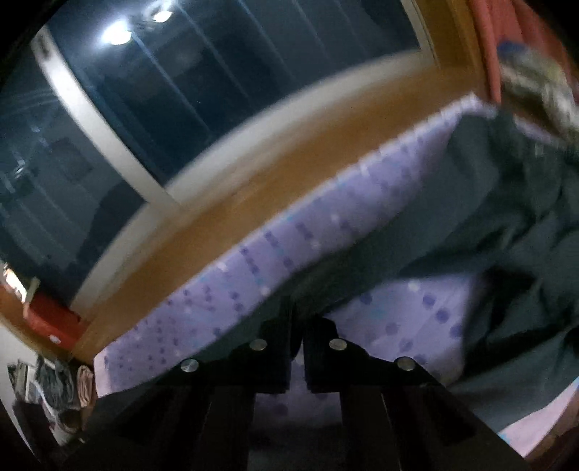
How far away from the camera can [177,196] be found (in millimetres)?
354

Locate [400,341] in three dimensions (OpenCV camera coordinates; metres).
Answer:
(0.089, 0.081, 0.151)

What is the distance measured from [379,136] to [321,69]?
0.530 feet

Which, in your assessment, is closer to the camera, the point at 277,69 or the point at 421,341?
the point at 421,341

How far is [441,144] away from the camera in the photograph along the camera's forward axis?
0.251m

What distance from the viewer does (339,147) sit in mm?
295

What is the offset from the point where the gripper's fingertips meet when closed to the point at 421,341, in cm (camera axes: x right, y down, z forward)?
(10.3, 4.3, 1.2)

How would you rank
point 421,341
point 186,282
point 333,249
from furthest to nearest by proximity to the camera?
point 186,282 → point 333,249 → point 421,341

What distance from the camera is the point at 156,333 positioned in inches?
11.56

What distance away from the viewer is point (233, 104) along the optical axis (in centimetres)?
30.2

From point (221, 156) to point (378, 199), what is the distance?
260mm

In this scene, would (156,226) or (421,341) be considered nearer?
(421,341)

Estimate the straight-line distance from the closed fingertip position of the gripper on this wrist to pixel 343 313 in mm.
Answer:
82

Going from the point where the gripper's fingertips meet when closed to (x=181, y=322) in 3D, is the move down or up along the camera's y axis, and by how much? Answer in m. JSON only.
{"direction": "down", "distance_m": 0.081}

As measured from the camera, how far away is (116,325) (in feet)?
1.108

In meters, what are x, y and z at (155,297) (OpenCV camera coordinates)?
(-0.238, 0.100, 0.331)

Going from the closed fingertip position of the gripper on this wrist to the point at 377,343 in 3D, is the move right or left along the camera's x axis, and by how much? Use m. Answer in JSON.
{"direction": "right", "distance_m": 0.071}

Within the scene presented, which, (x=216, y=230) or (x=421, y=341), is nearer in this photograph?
(x=421, y=341)

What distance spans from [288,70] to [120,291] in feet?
1.587

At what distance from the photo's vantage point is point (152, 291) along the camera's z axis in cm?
32.4

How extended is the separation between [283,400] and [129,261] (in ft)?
1.310

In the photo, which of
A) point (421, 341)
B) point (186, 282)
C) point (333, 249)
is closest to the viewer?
point (421, 341)

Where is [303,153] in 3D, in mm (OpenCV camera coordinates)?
(17, -119, 286)

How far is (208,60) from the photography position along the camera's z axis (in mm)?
244

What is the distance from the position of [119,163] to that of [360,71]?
46.9 centimetres

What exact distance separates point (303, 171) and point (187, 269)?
0.231 meters

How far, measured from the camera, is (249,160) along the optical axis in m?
0.323
